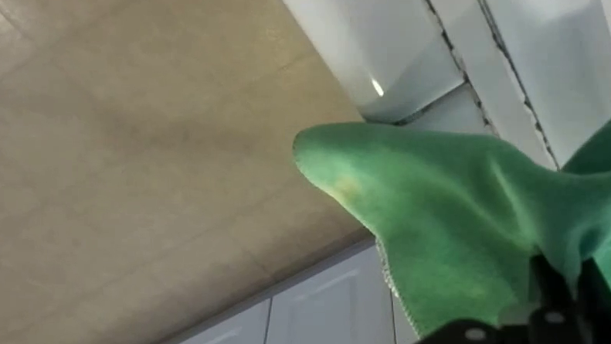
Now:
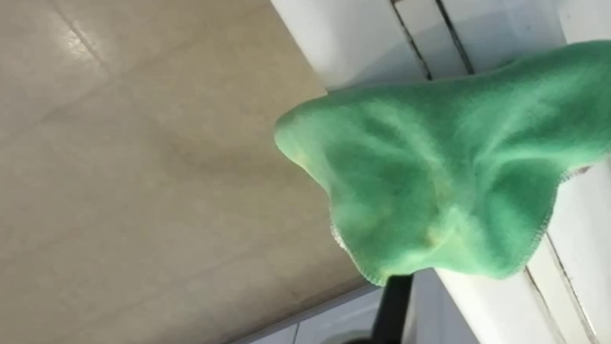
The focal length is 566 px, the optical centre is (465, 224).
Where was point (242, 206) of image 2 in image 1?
[200, 181]
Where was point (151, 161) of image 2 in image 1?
[94, 139]
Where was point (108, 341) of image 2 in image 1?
[69, 332]
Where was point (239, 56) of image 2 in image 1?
[180, 17]
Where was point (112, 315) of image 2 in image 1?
[70, 304]
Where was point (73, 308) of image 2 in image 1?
[27, 301]
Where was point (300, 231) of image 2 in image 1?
[264, 203]
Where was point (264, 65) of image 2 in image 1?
[209, 26]
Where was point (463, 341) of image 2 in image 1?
hidden
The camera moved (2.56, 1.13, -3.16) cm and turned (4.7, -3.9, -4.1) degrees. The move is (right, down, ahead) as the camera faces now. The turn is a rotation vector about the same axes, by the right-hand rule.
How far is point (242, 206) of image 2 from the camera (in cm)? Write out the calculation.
In image 1: (200, 181)
Lens distortion: small
With the camera's turn undone = (200, 181) rotated by (-4.7, 3.9, 4.1) degrees = (248, 211)
Shift in x = 248 - 242 = 6 px, too small to triangulate
Depth by eye ≈ 125.3 cm
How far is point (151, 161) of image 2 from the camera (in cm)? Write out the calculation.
In image 1: (94, 139)
Lens distortion: small
With the camera's turn undone = (94, 139) rotated by (-4.7, 3.9, 4.1) degrees = (155, 165)
Shift in x = 155 - 151 = 4 px, too small to triangulate
Depth by eye ≈ 118.6 cm
